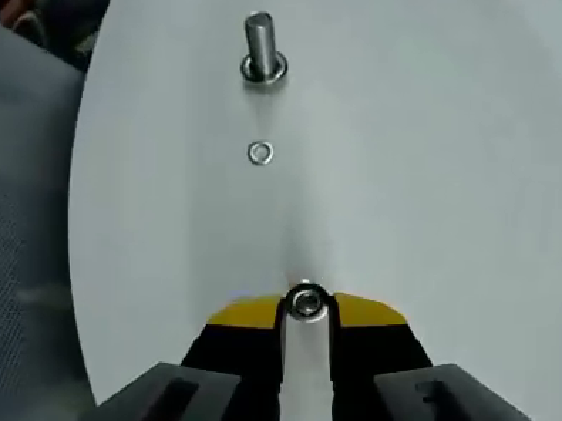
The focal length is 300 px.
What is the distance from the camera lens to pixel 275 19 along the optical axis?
0.814 ft

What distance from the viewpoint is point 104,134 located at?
22.7 centimetres

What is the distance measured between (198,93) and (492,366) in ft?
1.090

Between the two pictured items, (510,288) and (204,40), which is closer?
(510,288)

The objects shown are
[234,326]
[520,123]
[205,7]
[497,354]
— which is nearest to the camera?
[234,326]

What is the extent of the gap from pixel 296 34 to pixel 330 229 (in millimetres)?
179

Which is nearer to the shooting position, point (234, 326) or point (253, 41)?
point (234, 326)

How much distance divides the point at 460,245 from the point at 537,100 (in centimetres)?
20.0

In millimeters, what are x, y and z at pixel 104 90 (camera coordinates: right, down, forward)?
(-173, -109, 238)

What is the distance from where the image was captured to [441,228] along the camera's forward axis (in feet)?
0.654

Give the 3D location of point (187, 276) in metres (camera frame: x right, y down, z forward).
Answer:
(-0.065, 0.047, 0.200)

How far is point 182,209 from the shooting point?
0.210 metres

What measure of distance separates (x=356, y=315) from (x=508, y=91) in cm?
28.3

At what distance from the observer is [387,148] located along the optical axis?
0.214 metres

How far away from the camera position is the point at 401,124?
0.716ft

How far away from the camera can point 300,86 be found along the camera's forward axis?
0.751 ft

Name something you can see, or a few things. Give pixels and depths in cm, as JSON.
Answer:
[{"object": "spare washer", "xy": [261, 154], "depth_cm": 21.7}, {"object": "threaded stud", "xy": [262, 51], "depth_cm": 18.7}, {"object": "white table", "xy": [502, 108], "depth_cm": 21.9}]

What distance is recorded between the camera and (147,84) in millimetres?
236
